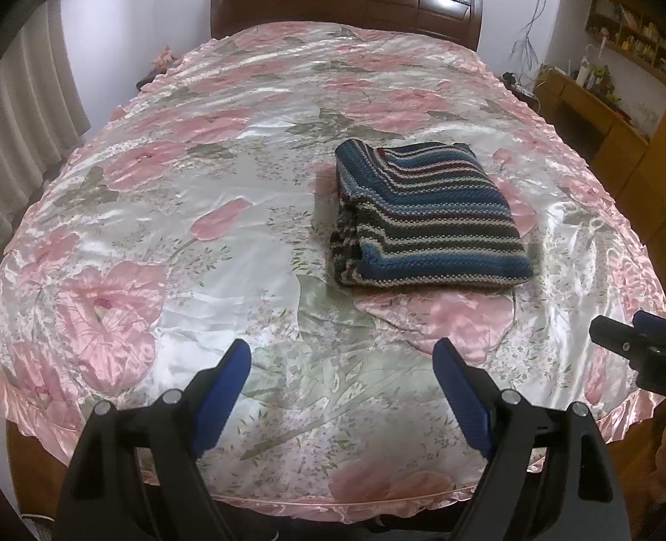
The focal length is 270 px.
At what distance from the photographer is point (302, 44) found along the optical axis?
0.96 metres

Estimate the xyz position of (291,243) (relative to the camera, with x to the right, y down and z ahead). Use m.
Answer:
(-0.053, -0.035, 0.344)

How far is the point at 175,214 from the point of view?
1.191ft

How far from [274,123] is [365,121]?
0.710ft

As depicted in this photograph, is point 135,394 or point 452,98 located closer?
point 135,394

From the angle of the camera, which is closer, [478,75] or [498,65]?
[478,75]

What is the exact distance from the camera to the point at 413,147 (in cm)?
42.2

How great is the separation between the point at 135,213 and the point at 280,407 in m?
0.38

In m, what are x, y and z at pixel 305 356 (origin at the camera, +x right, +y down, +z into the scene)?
(-0.027, 0.086, 0.261)

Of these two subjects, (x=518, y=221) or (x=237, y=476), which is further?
(x=518, y=221)

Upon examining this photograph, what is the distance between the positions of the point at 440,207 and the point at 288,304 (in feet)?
0.74

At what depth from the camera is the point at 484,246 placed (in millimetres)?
302

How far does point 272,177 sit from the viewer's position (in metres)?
0.43

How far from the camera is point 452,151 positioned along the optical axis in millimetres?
376

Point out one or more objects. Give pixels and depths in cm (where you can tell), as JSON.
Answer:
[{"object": "striped knit", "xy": [428, 217], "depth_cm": 32.3}, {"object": "bed", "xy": [296, 424], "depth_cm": 22.5}, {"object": "dark wooden headboard", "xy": [340, 15]}]

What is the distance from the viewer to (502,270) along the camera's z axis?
293mm

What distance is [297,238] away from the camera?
349mm

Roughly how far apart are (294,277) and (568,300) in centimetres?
39.8
